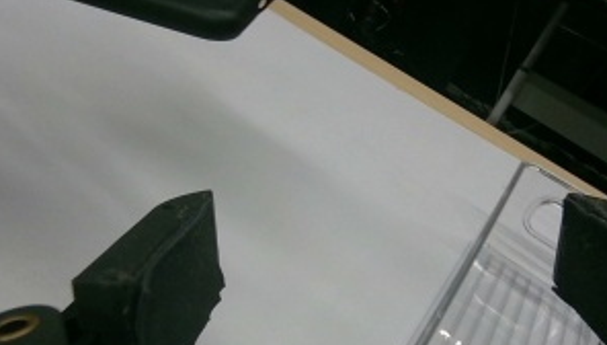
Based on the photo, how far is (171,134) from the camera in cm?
32.1

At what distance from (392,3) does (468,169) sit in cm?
182.6

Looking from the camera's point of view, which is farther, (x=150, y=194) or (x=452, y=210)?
(x=452, y=210)

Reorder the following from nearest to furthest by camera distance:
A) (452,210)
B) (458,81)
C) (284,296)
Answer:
1. (284,296)
2. (452,210)
3. (458,81)

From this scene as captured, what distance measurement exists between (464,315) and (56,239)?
0.745 feet

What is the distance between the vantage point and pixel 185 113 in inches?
13.53

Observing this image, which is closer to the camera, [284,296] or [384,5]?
[284,296]

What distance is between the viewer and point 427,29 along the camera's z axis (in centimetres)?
184.5

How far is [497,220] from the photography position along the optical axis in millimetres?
341

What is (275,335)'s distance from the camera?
8.68 inches

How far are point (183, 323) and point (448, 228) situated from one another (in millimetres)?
271

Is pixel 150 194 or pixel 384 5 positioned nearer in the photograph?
pixel 150 194

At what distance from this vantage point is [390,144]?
1.275 ft

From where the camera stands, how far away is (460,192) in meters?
0.360

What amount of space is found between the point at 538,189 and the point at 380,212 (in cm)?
18.3

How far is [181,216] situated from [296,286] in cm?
17.0

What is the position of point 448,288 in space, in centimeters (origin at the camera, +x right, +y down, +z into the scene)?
(9.2, 7.3, 27.2)

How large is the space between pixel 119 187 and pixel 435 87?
5.486ft

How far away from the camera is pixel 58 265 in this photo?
222 mm

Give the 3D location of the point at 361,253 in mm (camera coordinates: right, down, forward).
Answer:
(37, 51, 279)

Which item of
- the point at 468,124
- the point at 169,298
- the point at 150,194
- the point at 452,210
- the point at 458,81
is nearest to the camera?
the point at 169,298

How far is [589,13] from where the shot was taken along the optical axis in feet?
3.021

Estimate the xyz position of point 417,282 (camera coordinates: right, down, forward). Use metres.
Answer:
(0.071, 0.069, 0.271)
